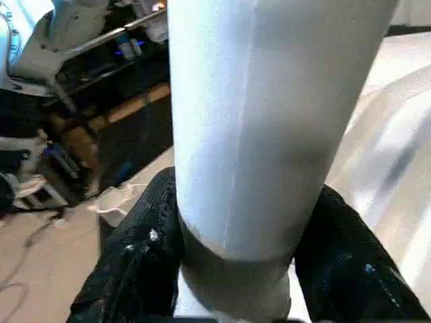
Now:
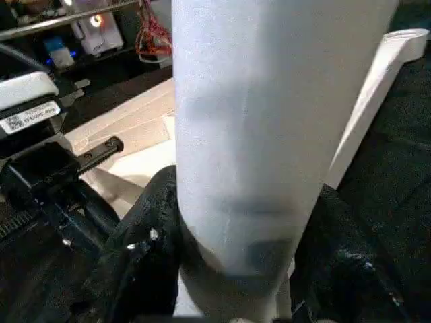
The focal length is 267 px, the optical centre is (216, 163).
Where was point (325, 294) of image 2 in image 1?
on the gripper
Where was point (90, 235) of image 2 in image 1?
hidden
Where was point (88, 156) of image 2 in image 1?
hidden
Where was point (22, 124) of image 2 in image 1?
hidden
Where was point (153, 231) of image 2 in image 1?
on the gripper
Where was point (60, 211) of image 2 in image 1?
hidden
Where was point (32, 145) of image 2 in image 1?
hidden
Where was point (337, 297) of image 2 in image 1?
on the gripper
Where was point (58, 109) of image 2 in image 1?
hidden
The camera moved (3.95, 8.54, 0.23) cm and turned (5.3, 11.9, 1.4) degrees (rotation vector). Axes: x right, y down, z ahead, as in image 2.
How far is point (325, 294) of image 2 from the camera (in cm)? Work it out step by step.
Same point in image 1: it moves with the camera, so can't triangulate
Estimated depth ≈ 7.1 cm
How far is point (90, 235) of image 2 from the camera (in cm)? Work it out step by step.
Same point in image 1: hidden, so can't triangulate
Estimated depth ≈ 20.1 cm
